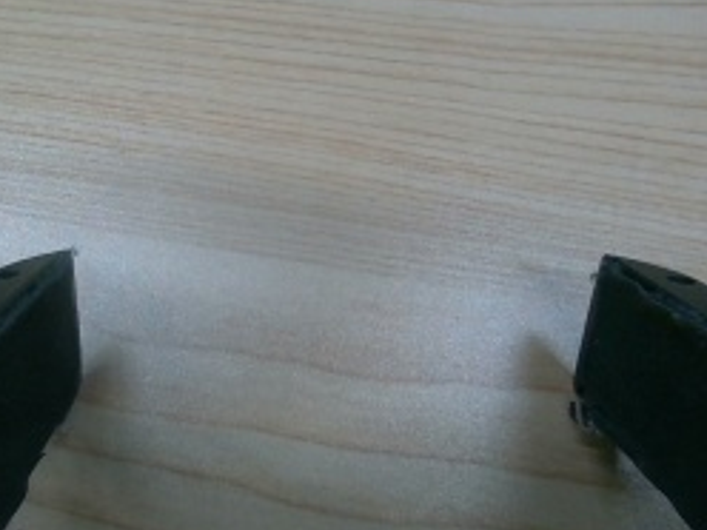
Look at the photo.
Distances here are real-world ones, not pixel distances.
What is the direct line distance between the spot at (81, 44) and the spot at (189, 272)?
63 millimetres.
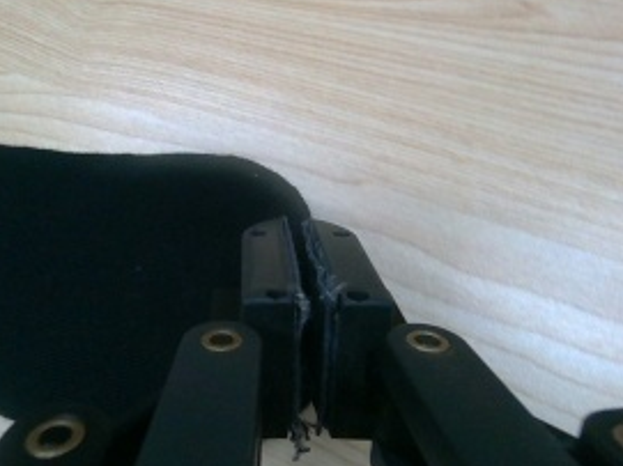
What is the direct line distance between the spot at (378, 255) and the spot at (532, 74)?
91 millimetres.
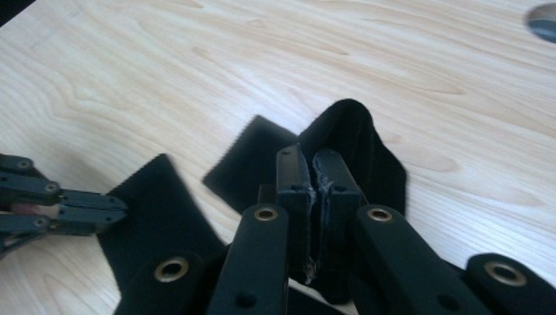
What is the direct line distance between the spot at (253, 108) and the spot at (59, 125)?
190 millimetres.
